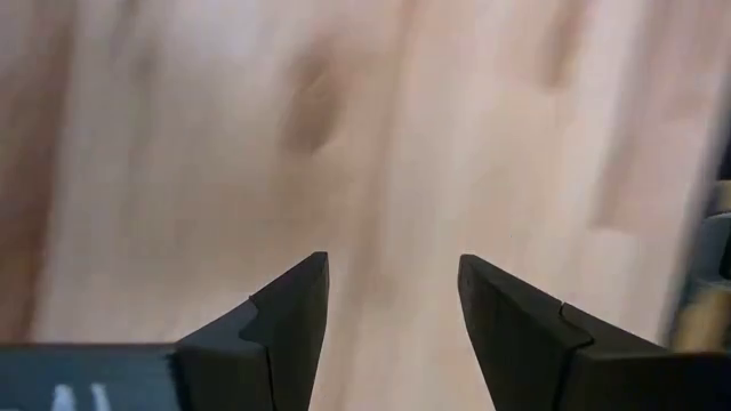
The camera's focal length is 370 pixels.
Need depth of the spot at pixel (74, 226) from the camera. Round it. I'd say 10 centimeters.
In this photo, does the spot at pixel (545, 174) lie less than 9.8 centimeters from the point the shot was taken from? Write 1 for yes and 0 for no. 0
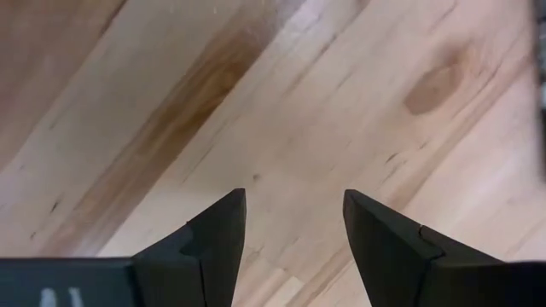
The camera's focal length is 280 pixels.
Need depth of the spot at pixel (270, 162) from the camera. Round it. I'd say 11 centimeters.
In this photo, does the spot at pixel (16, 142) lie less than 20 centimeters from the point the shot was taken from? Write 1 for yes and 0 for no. 1
